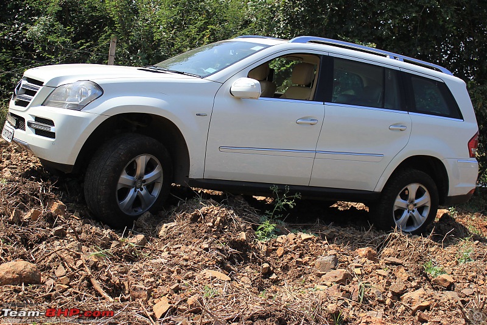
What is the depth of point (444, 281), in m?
4.867
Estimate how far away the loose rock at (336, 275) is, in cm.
456.2
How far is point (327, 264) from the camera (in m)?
4.746
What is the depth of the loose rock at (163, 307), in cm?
356.6
